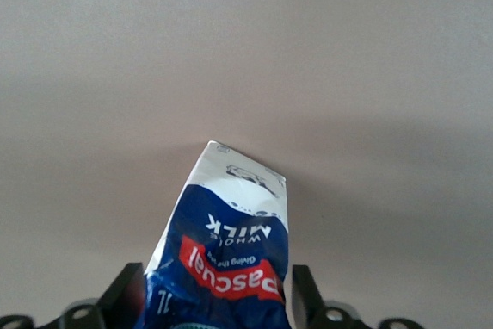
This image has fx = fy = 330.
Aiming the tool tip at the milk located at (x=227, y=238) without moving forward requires 0.1 inches to the right and 0.8 inches up.
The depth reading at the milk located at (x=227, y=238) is 6.3 inches.
